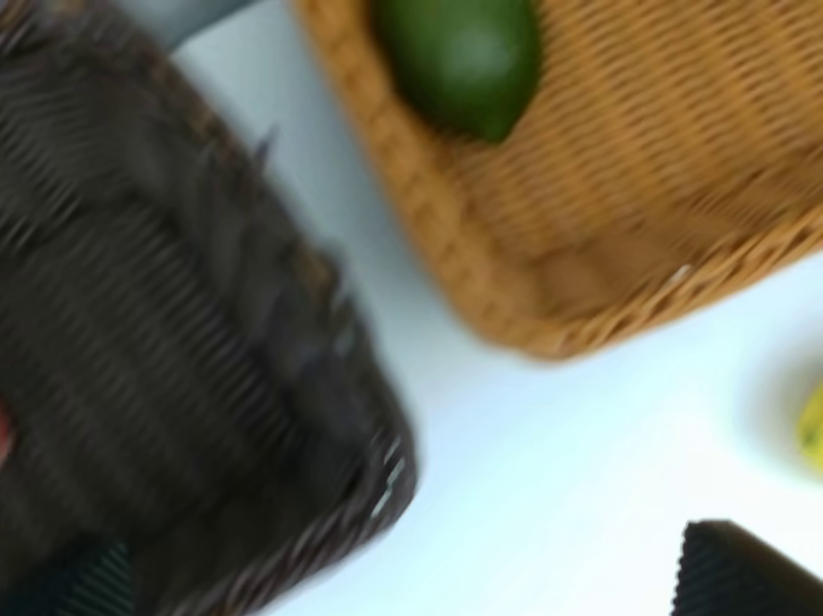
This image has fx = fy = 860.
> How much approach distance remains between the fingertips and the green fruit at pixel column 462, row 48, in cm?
22.7cm
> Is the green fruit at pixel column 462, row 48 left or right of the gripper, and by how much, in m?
0.029m right
